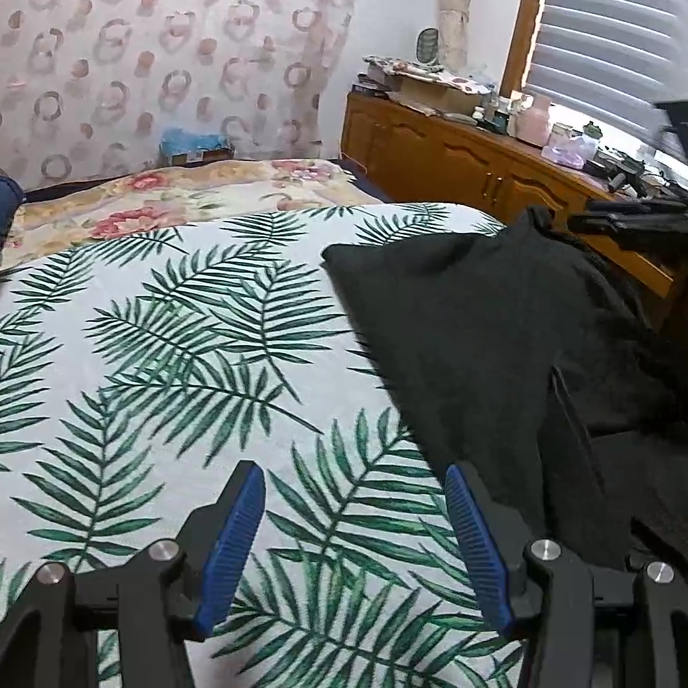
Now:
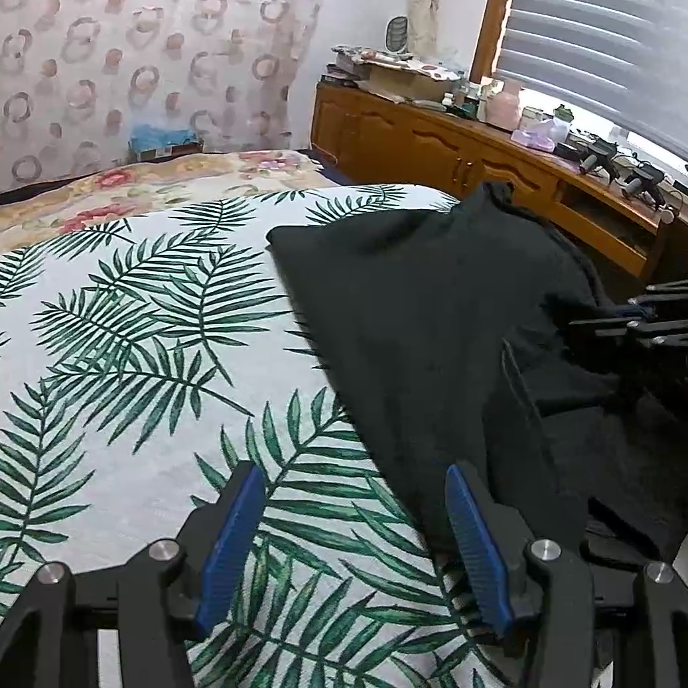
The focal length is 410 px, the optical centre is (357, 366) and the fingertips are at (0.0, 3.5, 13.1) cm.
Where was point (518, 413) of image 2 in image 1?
[571, 437]
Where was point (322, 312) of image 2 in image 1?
[381, 333]
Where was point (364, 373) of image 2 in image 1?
[426, 394]
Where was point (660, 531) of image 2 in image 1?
out of view
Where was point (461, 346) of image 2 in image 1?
[516, 371]
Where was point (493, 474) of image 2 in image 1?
[549, 494]
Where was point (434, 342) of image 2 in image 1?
[490, 366]
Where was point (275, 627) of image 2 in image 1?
[350, 635]
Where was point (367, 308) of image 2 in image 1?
[426, 331]
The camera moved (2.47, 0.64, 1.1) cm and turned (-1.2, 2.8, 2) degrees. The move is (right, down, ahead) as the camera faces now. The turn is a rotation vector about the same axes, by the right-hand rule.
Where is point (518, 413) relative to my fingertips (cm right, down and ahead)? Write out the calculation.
Match in image 1: (571, 437)
Lens distortion: too large to triangulate
Depth ≈ 18.6 cm
Right of the camera ≈ 7.8 cm
Down from the camera ≈ 2.3 cm
From the fingertips = (right, down, depth) - fingertips = (7.8, 2.3, 18.6) - (0.0, 3.5, 13.1) = (7.8, -1.2, 5.5) cm
Would the fingertips close on that exact spot? no
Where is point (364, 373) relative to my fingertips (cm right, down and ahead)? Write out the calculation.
Match in image 1: (426, 394)
Lens distortion: small
Without the rotation = (426, 394) rotated by (1.2, -2.8, -2) degrees = (406, 383)
Disparity in x = 406 - 364 = 42 px
Pixels from centre = 406 - 357 = 49 px
Depth = (focal length · move right - pixels from centre · move ahead) / disparity = (410 · 2.47 - 49 · 1.1) / 42 = (1012.7 - 53.9) / 42 = 958.8 / 42 = 22.8 cm
Right of the camera = (x - centre x) · depth / focal length = (364 - 357) · 22.8 / 410 = 0.4 cm
Down from the camera = (y - centre y) · depth / focal length = (373 - 366) · 22.8 / 410 = 0.4 cm
From the fingertips = (right, down, depth) - fingertips = (0.4, 0.4, 22.8) - (0.0, 3.5, 13.1) = (0.4, -3.1, 9.7) cm
Would the fingertips close on that exact spot? no
